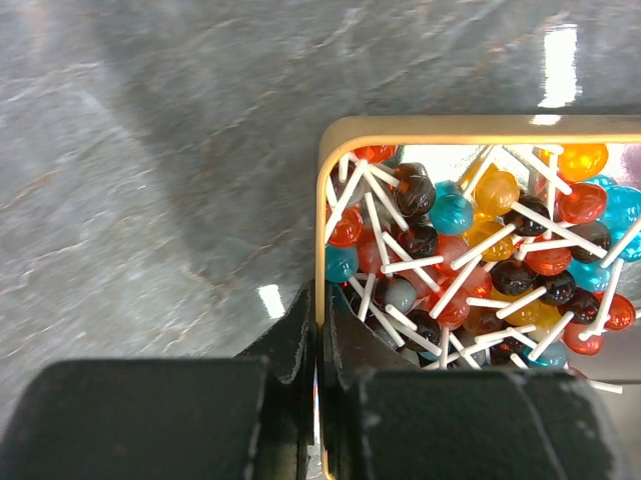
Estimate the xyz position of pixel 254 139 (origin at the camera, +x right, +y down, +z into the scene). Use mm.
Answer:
(-25, -35, 135)

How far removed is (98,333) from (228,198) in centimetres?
7.6

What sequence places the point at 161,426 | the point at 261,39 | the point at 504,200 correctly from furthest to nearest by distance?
the point at 504,200 → the point at 261,39 → the point at 161,426

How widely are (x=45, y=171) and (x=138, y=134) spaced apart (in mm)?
33

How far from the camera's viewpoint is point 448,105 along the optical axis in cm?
14.1

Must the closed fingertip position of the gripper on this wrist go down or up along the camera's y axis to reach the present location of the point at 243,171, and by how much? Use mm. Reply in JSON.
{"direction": "up", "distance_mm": 43}

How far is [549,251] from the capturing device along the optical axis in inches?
6.01

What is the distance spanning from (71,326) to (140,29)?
0.111 metres

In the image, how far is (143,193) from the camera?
0.447ft

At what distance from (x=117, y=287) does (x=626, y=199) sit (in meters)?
0.198

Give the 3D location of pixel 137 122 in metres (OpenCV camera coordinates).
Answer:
(-0.062, -0.039, 0.127)

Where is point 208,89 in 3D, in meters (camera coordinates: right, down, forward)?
(-0.038, -0.050, 0.127)

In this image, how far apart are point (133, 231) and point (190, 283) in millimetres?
28

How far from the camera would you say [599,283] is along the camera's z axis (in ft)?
0.509

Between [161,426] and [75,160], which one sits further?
[75,160]

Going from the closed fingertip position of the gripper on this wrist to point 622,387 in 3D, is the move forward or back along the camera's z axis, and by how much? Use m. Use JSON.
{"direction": "forward", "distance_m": 0.044}

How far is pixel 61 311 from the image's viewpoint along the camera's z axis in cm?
14.7

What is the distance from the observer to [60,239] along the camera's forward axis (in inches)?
5.41

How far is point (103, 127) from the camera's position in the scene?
0.415 ft

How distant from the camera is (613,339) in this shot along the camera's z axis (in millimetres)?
182

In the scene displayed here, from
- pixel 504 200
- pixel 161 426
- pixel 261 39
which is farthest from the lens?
pixel 504 200

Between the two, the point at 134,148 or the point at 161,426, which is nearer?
the point at 161,426

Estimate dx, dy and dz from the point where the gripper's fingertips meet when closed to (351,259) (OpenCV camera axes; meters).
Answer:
(0.011, -0.012, 0.001)

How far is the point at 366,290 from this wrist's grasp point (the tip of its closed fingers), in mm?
18

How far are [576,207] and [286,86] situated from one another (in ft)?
0.379

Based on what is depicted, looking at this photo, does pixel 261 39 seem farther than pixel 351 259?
No

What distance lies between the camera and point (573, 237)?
0.484ft
